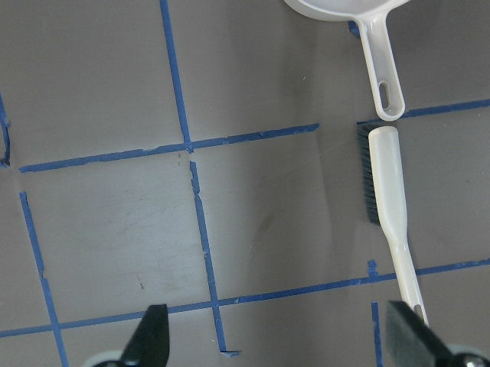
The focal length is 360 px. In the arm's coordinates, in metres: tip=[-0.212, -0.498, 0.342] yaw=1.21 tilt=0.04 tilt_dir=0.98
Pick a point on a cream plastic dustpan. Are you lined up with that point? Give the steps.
Cream plastic dustpan: at (368, 13)
Going straight down, the gripper lands at: (246, 195)
Offset right in the picture ≈ 0.167 m
Offset up in the picture ≈ 0.241 m
Picture right, in the arm's axes = (cos(yaw), sin(yaw)) = (cos(1.21), sin(1.21)) = (0.353, 0.936)
Picture up, in the arm's axes = (-sin(yaw), cos(yaw)) = (-0.936, 0.353)
Move = offset right × picture right + offset up × picture up = 0.167 × (0.353, 0.936) + 0.241 × (-0.936, 0.353) = (-0.167, 0.241) m
New position = tip + move = (-0.212, -0.498) + (-0.167, 0.241) = (-0.379, -0.257) m
Length of the move = √((-0.167)² + 0.241²) = 0.293 m
Lined up (within 0.02 m)? 0.293 ≥ 0.02, so no
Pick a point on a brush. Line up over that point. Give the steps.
Brush: at (378, 141)
Going straight down, the gripper lands at: (246, 195)
Offset right in the picture ≈ 0.168 m
Offset up in the picture ≈ 0.073 m
Picture right, in the arm's axes = (cos(yaw), sin(yaw)) = (cos(1.21), sin(1.21)) = (0.353, 0.936)
Picture up, in the arm's axes = (-sin(yaw), cos(yaw)) = (-0.936, 0.353)
Move = offset right × picture right + offset up × picture up = 0.168 × (0.353, 0.936) + 0.073 × (-0.936, 0.353) = (-0.009, 0.183) m
New position = tip + move = (-0.212, -0.498) + (-0.009, 0.183) = (-0.221, -0.315) m
Length of the move = √((-0.009)² + 0.183²) = 0.183 m
Lined up before the move (within 0.02 m)? 0.183 ≥ 0.02, so no
